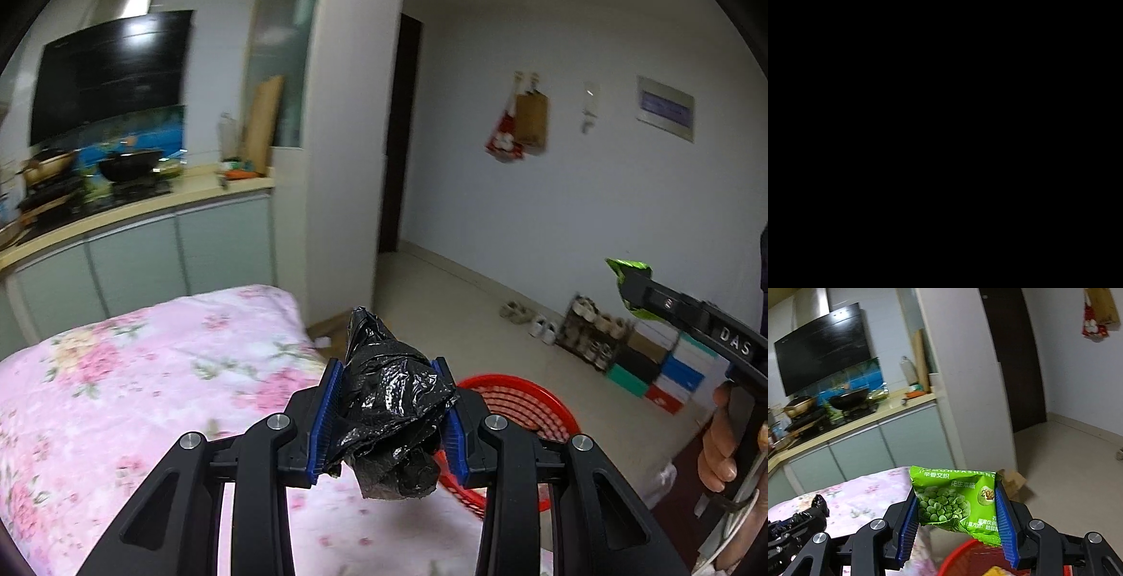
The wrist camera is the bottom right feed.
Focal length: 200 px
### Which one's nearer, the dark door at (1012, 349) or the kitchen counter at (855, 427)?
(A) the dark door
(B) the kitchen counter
B

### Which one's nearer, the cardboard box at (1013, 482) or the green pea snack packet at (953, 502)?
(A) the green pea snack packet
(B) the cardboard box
A

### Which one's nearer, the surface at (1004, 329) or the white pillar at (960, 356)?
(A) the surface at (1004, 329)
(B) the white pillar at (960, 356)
B

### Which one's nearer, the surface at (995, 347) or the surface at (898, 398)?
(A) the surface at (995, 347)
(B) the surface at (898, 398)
B

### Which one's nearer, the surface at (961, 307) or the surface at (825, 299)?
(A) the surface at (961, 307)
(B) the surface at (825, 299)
A

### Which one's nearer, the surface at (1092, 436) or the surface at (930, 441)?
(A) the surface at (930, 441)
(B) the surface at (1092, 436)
A

